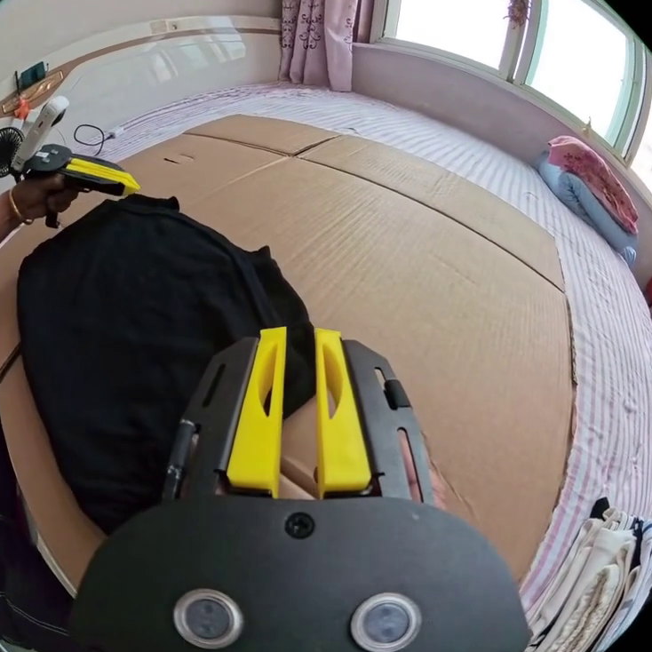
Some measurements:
> Along the viewing direction, how far away is the point at <91, 427>? Reply in plain English.
It's roughly 18.4 centimeters from the lens.
> Determine the distance from the point at <105, 156> to the point at <155, 157>. Reply in plain English.
They're about 47.0 centimeters apart.
> Work out how far the point at <125, 445> is from the camera's viewpoint. Reply in plain English.
Depth: 18.9 centimeters.
